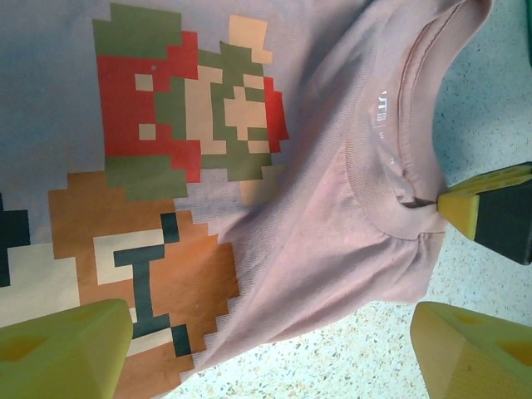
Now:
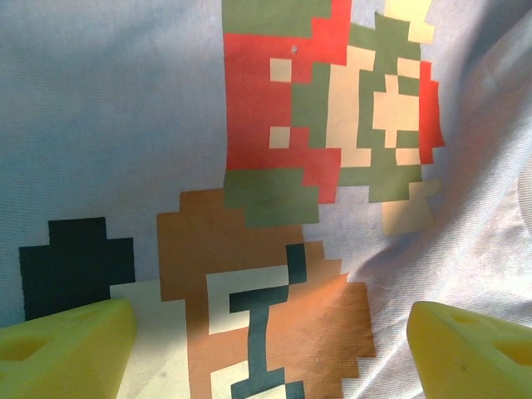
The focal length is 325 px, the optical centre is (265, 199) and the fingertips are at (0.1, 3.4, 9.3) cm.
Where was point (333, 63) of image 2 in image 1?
[187, 78]
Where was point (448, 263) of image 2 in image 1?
[286, 219]
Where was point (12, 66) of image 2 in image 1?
out of view
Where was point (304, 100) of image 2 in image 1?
[165, 105]
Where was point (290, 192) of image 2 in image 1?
[161, 173]
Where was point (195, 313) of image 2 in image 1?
[84, 268]
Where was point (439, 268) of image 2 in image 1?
[279, 222]
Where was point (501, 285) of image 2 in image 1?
[342, 241]
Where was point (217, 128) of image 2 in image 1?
[94, 125]
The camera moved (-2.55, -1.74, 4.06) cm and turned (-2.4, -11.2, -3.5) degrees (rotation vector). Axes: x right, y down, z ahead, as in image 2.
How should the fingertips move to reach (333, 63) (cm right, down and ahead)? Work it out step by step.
Same point in image 1: (187, 78)
Lens distortion: small
Corrected for the turn = (187, 78) rotated by (2.4, 11.2, 3.5) degrees = (259, 63)
Shift in x = 259 - 333 = -74 px
Pixels from centre = 259 - 265 = -6 px
Depth = (focal length × move right - pixels from centre × move ahead) / shift = (325 × (-2.55) - (-6) × 4.06) / (-74) = (-828.75 - (-24.36)) / (-74) = -804.39 / (-74) = 10.9 cm
Right of the camera = (x - centre x) × depth / focal length = (333 - 265) × 10.9 / 325 = 2.3 cm
Down from the camera = (y - centre y) × depth / focal length = (63 - 199) × 10.9 / 325 = -4.6 cm
From the fingertips = (right, down, depth) - fingertips = (2.3, -4.6, 10.9) - (0.1, 3.4, 9.3) = (2.2, -8.0, 1.6) cm
Is that point where the fingertips would close? no
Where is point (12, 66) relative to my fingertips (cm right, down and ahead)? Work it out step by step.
Same point in image 1: out of view, so can't triangulate
Depth ≈ 8.0 cm
Right of the camera = (x - centre x) × depth / focal length = (12 - 265) × 8.0 / 325 = -6.2 cm
Down from the camera = (y - centre y) × depth / focal length = (66 - 199) × 8.0 / 325 = -3.3 cm
From the fingertips = (right, down, depth) - fingertips = (-6.2, -3.3, 8.0) - (0.1, 3.4, 9.3) = (-6.3, -6.7, -1.3) cm
Is that point where the fingertips would close? no
